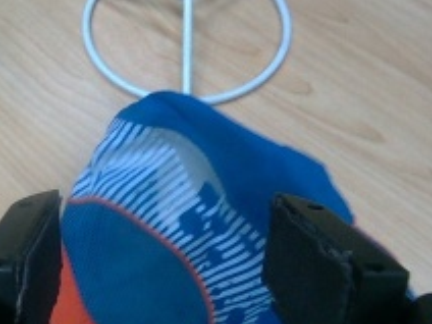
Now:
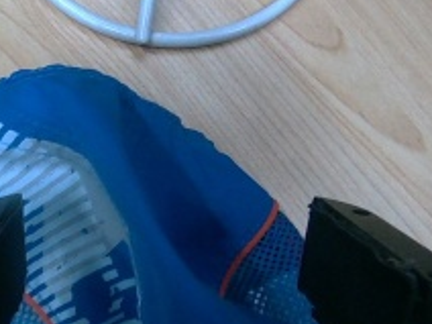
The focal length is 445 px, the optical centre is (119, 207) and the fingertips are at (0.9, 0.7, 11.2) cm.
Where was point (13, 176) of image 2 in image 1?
[137, 157]
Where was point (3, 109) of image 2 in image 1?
[131, 115]
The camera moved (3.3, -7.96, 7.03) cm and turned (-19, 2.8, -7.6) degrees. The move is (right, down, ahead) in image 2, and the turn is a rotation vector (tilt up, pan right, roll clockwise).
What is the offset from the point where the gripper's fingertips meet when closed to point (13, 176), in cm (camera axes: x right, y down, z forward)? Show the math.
Match in image 1: (137, 157)
Lens distortion: small
With the camera's turn undone = (137, 157) rotated by (19, -2.8, 7.6) degrees = (133, -2)
Shift in y = -2 - 176 = -178 px
Pixels from centre = -2 - 207 = -209 px
Depth = (focal length × move down - pixels from centre × move ahead) / shift = (445 × (-7.96) - (-209) × 7.03) / (-178) = (-3542.2 - (-1469.27)) / (-178) = -2072.93 / (-178) = 11.6 cm
Right of the camera = (x - centre x) × depth / focal length = (13 - 119) × 11.6 / 445 = -2.8 cm
Down from the camera = (y - centre y) × depth / focal length = (176 - 207) × 11.6 / 445 = -0.8 cm
From the fingertips = (right, down, depth) - fingertips = (-2.8, -0.8, 11.6) - (0.9, 0.7, 11.2) = (-3.7, -1.5, 0.4) cm
Between the fingers? maybe
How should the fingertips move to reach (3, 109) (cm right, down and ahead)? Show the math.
Match in image 1: (131, 115)
Lens distortion: small
With the camera's turn undone = (131, 115) rotated by (19, -2.8, 7.6) degrees = (134, -55)
Shift in y = -55 - 109 = -164 px
Pixels from centre = -55 - 207 = -262 px
Depth = (focal length × move down - pixels from centre × move ahead) / shift = (445 × (-7.96) - (-262) × 7.03) / (-164) = (-3542.2 - (-1841.86)) / (-164) = -1700.34 / (-164) = 10.4 cm
Right of the camera = (x - centre x) × depth / focal length = (3 - 119) × 10.4 / 445 = -2.7 cm
Down from the camera = (y - centre y) × depth / focal length = (109 - 207) × 10.4 / 445 = -2.3 cm
From the fingertips = (right, down, depth) - fingertips = (-2.7, -2.3, 10.4) - (0.9, 0.7, 11.2) = (-3.6, -3.0, -0.8) cm
Between the fingers? no
